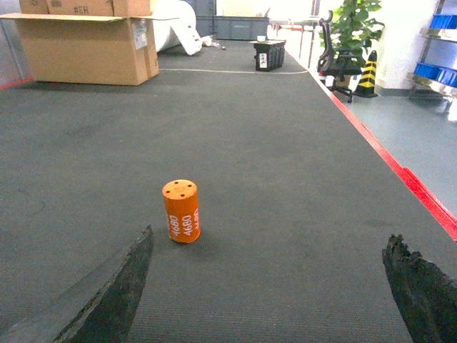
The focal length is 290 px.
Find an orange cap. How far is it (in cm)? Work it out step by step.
Location: (178, 192)
Edges: (178, 179), (183, 242)
Span in the image = √((183 - 178)² + (242 - 179)²) = 63 px
Physical span ≈ 8.7 cm
Depth = focal length × physical span / span in the image = 290 × 8.7 / 63 = 40.0 cm
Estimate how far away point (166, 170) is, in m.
0.583
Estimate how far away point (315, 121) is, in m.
0.858
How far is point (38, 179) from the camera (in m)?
0.542
